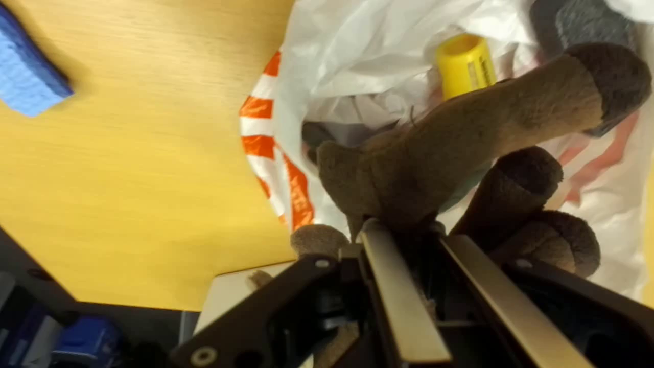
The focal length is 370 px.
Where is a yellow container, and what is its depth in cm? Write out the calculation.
Location: (462, 64)
Edge pixels: (438, 70), (490, 57)
Apparent span = √((490 − 438)² + (70 − 57)²) = 54 px
Real span ≈ 3.9 cm
Distance from the camera = focal length × real span / apparent span = 370 × 3.9 / 54 = 26.7 cm
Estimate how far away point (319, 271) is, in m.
0.112
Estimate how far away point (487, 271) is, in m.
0.111
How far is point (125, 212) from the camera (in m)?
0.528
